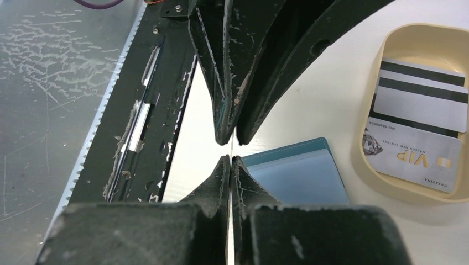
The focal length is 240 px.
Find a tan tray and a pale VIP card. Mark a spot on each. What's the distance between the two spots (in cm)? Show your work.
Tan tray: at (432, 45), depth ~ 26.8 cm
Pale VIP card: at (412, 154), depth ~ 23.5 cm
Offset in the image plane ~ 12.9 cm
Depth offset = 26.8 - 23.5 = 3.3 cm
Straight-line distance = sqrt(offset in the image plane**2 + depth offset**2) = sqrt(12.9**2 + 3.3**2) = 13.3 cm
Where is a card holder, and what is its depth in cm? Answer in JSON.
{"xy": [293, 169], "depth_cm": 24.9}
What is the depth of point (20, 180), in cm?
31.1
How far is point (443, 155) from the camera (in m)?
0.23
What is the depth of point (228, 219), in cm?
5.7
